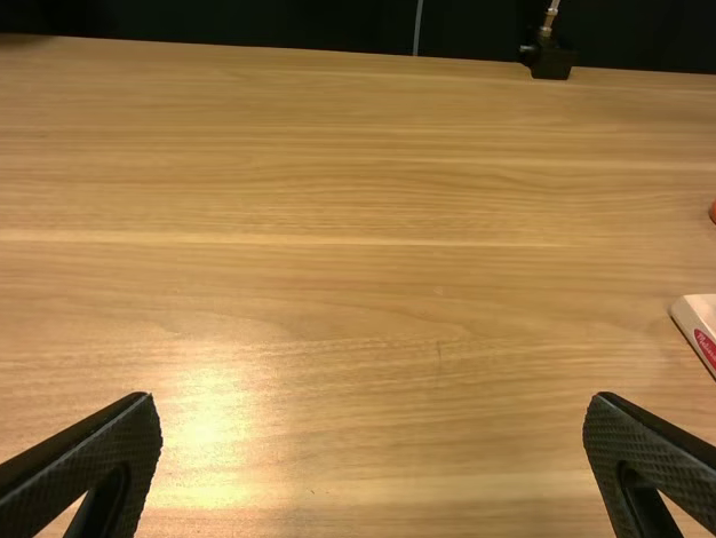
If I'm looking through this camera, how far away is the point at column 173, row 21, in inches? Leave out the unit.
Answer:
20.9
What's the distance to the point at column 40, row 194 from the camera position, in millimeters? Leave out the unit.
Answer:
323
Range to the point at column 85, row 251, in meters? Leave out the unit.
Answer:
0.286
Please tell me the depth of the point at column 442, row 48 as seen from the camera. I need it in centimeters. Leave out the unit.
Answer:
56.0
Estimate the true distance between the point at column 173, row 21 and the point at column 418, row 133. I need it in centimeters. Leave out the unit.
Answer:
34.1
